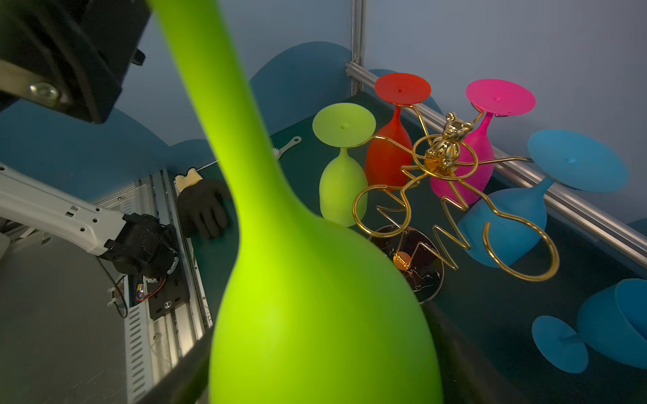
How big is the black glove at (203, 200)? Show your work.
Actual span: about 15.4 cm
Opposite edges: (201, 237), (205, 179)
Span in pixels = sqrt((205 - 201)^2 + (237 - 179)^2) = 58 px
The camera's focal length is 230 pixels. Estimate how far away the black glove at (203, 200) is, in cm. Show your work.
Distance = focal length * actual span / span in pixels = 230 * 15.4 / 58 = 61.1 cm
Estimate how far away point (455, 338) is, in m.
0.07
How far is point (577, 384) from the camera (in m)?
0.34
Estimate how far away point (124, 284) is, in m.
0.49
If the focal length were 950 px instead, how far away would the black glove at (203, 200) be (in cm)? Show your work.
Distance = focal length * actual span / span in pixels = 950 * 15.4 / 58 = 252.2 cm
